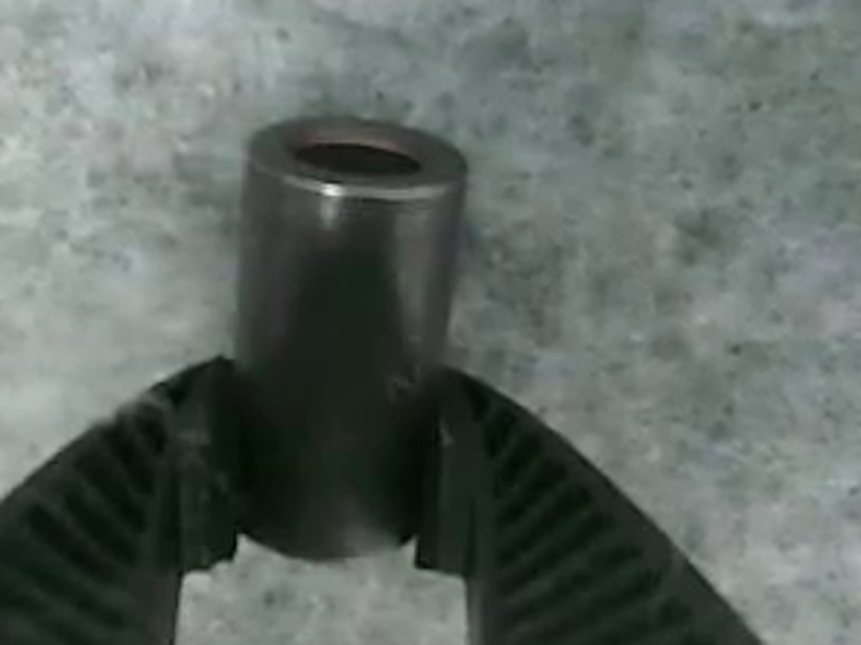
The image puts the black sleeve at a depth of 10.7 cm.
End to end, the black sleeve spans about 3.9 cm.
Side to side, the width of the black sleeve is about 1.8 cm.
